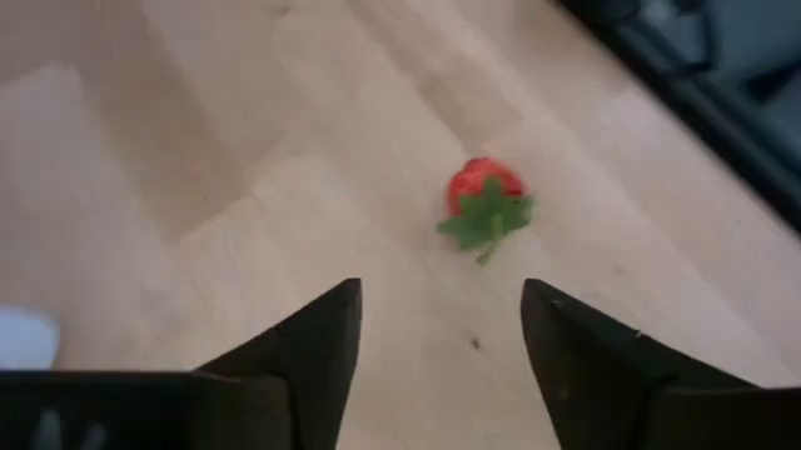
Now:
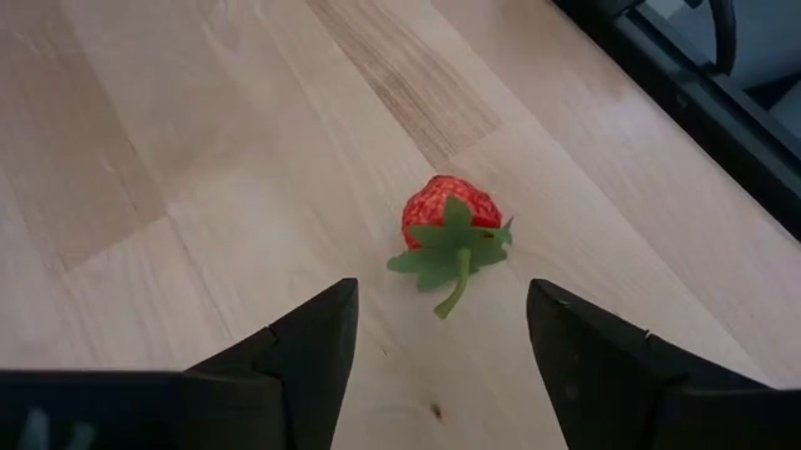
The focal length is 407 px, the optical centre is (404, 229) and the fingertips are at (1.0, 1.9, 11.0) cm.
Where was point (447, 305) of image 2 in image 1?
[483, 260]
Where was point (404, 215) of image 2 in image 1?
[448, 189]
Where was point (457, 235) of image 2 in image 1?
[491, 204]
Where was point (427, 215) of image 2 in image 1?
[467, 189]
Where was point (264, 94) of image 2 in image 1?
[327, 95]
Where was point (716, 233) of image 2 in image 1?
[706, 207]
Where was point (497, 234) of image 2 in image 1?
[524, 202]
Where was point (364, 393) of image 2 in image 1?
[415, 329]
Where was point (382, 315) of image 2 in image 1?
[430, 268]
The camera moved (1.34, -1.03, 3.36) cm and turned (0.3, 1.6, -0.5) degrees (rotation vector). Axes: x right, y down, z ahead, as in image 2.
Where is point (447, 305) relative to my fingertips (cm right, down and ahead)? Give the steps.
Same point in image 1: (483, 260)
Lens distortion: small
Corrected for the turn = (483, 260) rotated by (-0.3, -1.6, 0.5) degrees = (471, 263)
Parallax in y = 263 - 305 = -42 px
Pixels from centre = 263 - 229 = 34 px
Depth = (focal length * move down - pixels from centre * move ahead) / parallax = (407 * (-1.03) - 34 * 3.36) / (-42) = (-419.21 - 114.24) / (-42) = -533.45 / (-42) = 12.7 cm
Right of the camera = (x - centre x) * depth / focal length = (447 - 404) * 12.7 / 407 = 1.3 cm
Down from the camera = (y - centre y) * depth / focal length = (305 - 229) * 12.7 / 407 = 2.4 cm
Offset = (right, down, depth) - fingertips = (1.3, 2.4, 12.7) - (1.0, 1.9, 11.0) = (0.3, 0.5, 1.7) cm
If I closed now, would that point be between the fingertips? maybe
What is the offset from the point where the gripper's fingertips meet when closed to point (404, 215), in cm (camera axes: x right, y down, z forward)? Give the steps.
Same point in image 1: (448, 189)
Lens distortion: small
Corrected for the turn = (448, 189) rotated by (-0.3, -1.6, 0.5) degrees = (437, 192)
Parallax in x = 437 - 404 = 33 px
Pixels from centre = 437 - 404 = 33 px
Depth = (focal length * move right - pixels from centre * move ahead) / parallax = (407 * 1.34 - 33 * 3.36) / 33 = (545.38 - 110.88) / 33 = 434.5 / 33 = 13.2 cm
Right of the camera = (x - centre x) * depth / focal length = (404 - 404) * 13.2 / 407 = 0.0 cm
Down from the camera = (y - centre y) * depth / focal length = (215 - 229) * 13.2 / 407 = -0.5 cm
Offset = (right, down, depth) - fingertips = (0.0, -0.5, 13.2) - (1.0, 1.9, 11.0) = (-1.0, -2.4, 2.2) cm
If I closed now, would that point be between the fingertips? no
